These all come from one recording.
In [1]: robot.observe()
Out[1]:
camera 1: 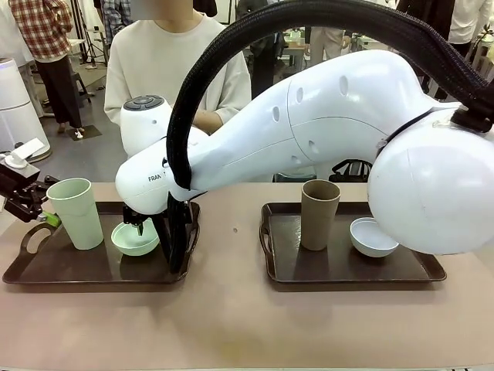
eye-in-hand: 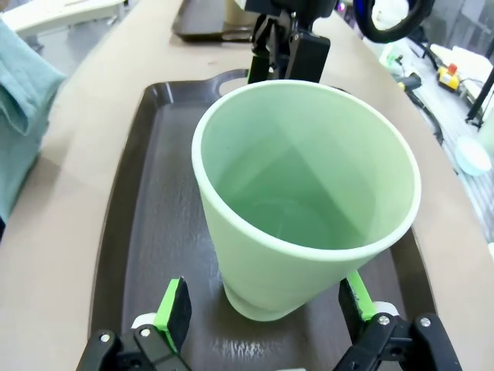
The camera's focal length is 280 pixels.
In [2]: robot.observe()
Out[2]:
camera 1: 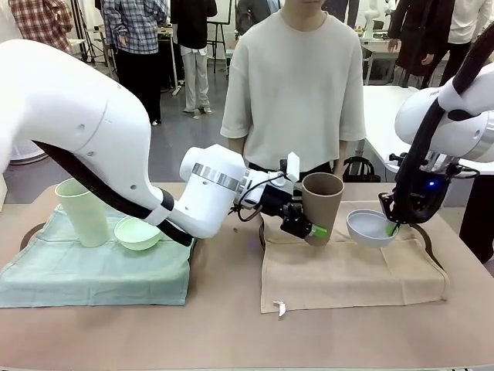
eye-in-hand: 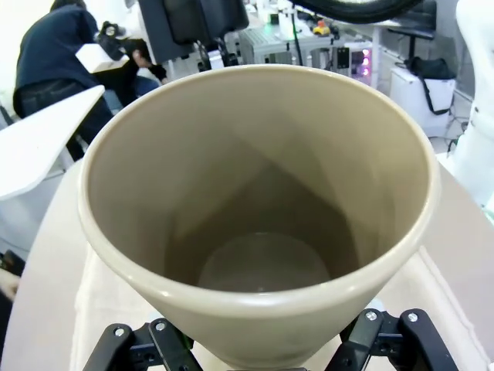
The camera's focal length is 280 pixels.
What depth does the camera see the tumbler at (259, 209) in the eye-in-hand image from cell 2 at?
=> Looks like 144 millimeters.
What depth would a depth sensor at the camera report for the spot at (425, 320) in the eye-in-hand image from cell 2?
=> Somewhere near 81 millimeters.
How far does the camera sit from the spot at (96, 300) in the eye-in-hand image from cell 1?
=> Somewhere near 186 millimeters.
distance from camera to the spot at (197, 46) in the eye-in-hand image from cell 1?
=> Estimated at 477 millimeters.
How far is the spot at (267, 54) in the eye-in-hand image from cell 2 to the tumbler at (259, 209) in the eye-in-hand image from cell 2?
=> My estimate is 1759 millimeters.
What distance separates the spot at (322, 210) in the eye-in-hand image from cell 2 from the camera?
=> It's about 129 millimeters away.
